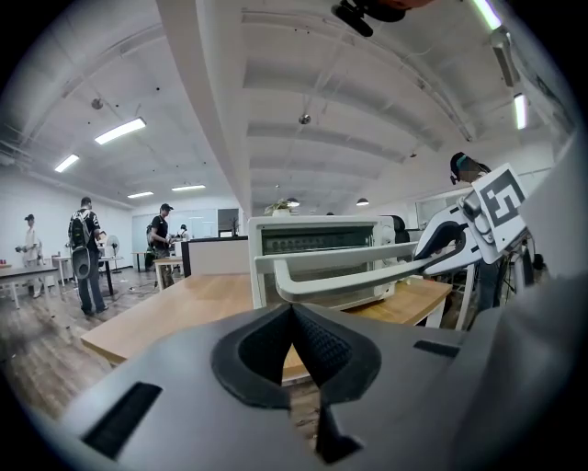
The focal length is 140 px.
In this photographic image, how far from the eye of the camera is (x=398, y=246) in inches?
7.81

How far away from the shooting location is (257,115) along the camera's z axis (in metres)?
2.35

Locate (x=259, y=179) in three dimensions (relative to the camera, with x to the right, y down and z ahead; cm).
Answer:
(-114.3, -213.9, 492.1)

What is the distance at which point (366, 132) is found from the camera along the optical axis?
2.85 meters

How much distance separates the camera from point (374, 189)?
523.9cm

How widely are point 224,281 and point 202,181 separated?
201.73 inches

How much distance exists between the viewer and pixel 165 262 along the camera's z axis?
5.204ft

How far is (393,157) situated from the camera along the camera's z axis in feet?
12.32

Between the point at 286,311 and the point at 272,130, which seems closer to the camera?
the point at 286,311

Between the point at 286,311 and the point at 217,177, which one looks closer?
the point at 286,311

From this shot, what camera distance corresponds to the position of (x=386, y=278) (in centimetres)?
14.4

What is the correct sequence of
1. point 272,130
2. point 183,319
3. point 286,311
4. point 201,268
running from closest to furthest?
point 286,311 < point 183,319 < point 201,268 < point 272,130

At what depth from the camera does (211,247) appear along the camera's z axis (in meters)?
0.88

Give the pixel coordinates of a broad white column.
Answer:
(207, 91)

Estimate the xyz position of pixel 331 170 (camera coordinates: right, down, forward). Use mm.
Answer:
(1499, -2410, 4653)

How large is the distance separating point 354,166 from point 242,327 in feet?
18.14

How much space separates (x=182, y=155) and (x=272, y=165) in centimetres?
276.4

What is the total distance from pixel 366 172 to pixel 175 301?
6173 millimetres
